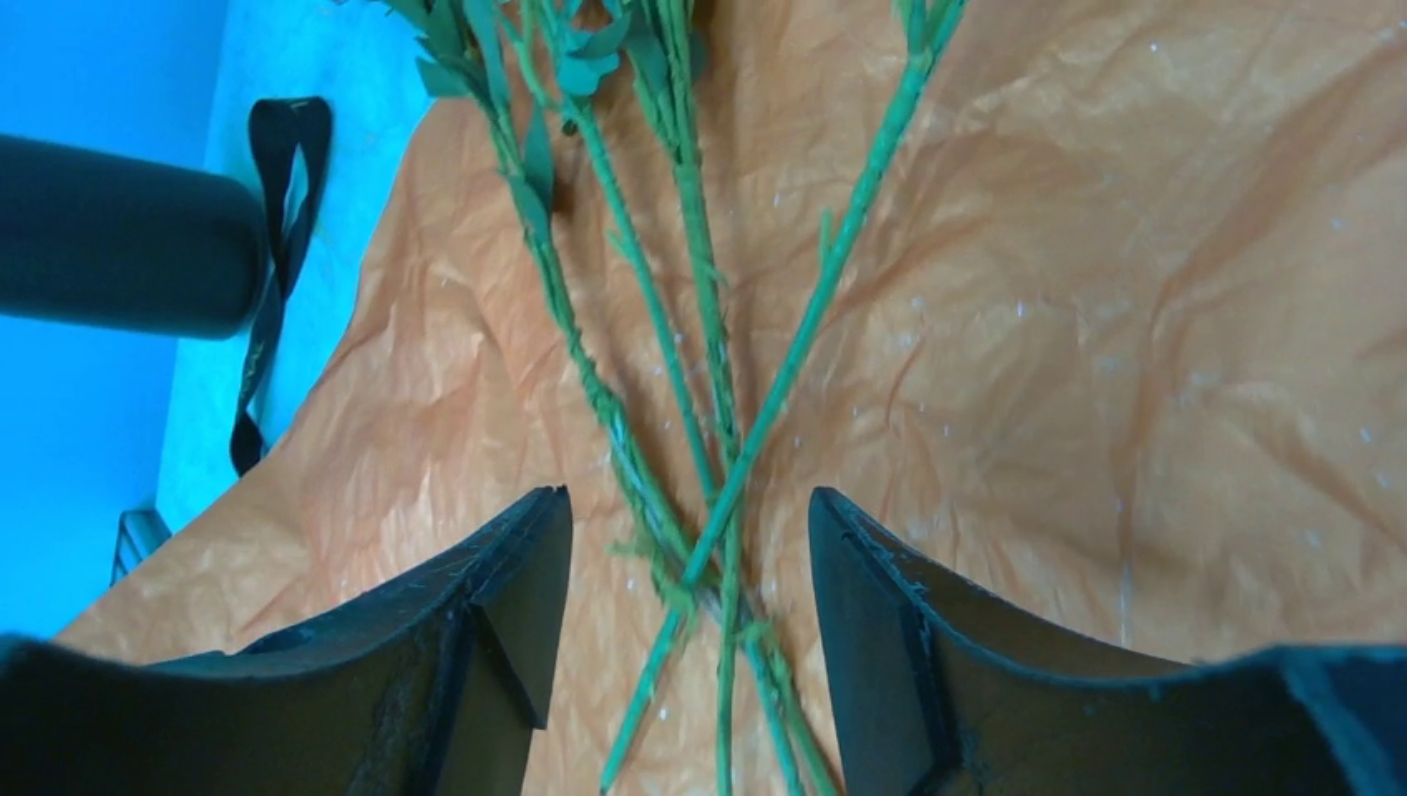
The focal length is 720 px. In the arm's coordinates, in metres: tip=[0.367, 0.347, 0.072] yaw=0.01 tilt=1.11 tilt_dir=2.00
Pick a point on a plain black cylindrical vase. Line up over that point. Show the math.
Plain black cylindrical vase: at (133, 239)
Where the gripper would land: (804, 494)
Error right in the image ≈ -0.365 m
Error up in the image ≈ 0.125 m
Image right, in the arm's axes = (cos(yaw), sin(yaw)) = (cos(0.01), sin(0.01)) = (1.000, 0.010)
Image up, in the arm's axes = (-sin(yaw), cos(yaw)) = (-0.010, 1.000)
Move = error right · image right + error up · image up = -0.365 · (1.000, 0.010) + 0.125 · (-0.010, 1.000) = (-0.366, 0.121) m
Target = tip + move = (0.367, 0.347) + (-0.366, 0.121) = (0.001, 0.468) m
Length of the move = √((-0.366)² + 0.121²) = 0.385 m
Already lined up (within 0.02 m)? 0.385 ≥ 0.02, so no
